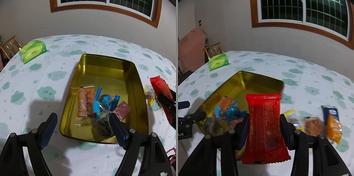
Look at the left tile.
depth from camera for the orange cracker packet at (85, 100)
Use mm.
186
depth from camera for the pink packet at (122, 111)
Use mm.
168
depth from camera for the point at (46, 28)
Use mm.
918
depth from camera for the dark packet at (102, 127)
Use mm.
118
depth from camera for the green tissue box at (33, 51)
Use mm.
298
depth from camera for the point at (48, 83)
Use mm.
239
